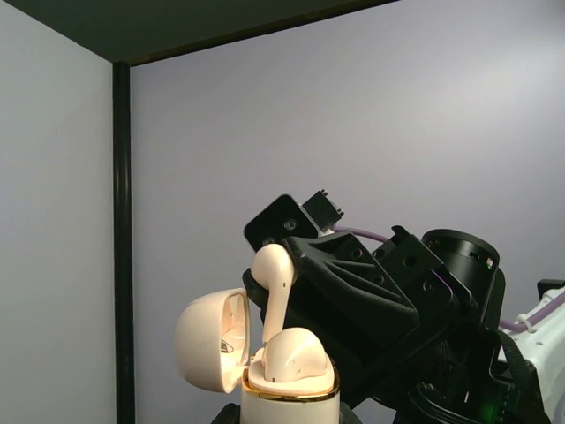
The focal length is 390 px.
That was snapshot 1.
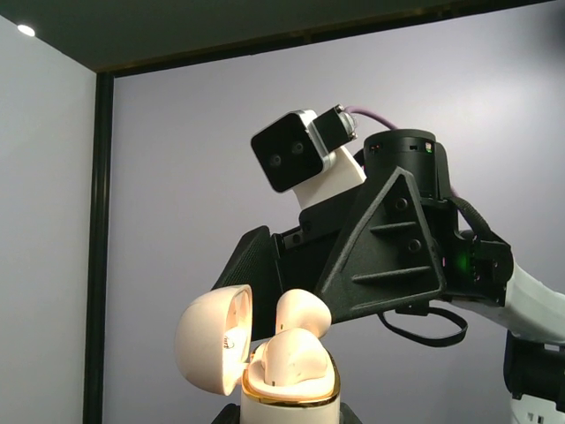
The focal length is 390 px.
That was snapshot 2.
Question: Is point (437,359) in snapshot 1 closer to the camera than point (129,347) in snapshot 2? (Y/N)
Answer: Y

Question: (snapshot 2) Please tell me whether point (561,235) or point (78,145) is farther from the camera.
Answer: Point (78,145)

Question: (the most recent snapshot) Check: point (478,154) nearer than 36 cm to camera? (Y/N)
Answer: N

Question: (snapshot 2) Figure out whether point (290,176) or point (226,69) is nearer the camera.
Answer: Point (290,176)

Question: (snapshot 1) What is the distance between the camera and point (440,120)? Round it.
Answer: 68 cm

